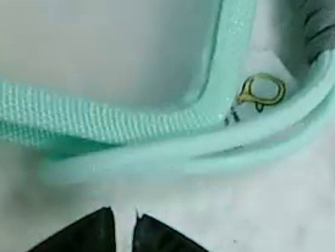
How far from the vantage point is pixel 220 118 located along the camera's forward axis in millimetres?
159

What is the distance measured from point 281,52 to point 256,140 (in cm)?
3.7

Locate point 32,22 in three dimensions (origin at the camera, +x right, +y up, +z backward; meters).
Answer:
(-0.041, 0.031, -0.169)

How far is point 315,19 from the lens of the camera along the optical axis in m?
0.178

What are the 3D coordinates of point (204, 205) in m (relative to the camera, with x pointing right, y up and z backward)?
(0.011, -0.024, -0.164)

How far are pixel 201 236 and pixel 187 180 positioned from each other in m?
0.017

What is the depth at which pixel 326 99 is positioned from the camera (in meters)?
0.175

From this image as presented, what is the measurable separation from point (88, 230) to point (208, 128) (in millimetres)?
50

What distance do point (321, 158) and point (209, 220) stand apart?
42 mm

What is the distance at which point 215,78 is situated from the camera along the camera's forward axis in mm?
163

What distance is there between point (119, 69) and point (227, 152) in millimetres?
42

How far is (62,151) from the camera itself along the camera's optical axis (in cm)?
15.6

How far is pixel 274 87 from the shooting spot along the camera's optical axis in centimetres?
17.7

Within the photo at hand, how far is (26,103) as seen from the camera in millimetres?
145

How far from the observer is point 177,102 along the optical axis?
0.167 metres

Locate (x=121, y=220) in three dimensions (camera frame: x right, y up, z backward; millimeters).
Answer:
(-13, -27, -158)

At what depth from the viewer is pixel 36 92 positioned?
146 mm

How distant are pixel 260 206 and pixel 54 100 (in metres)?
0.070
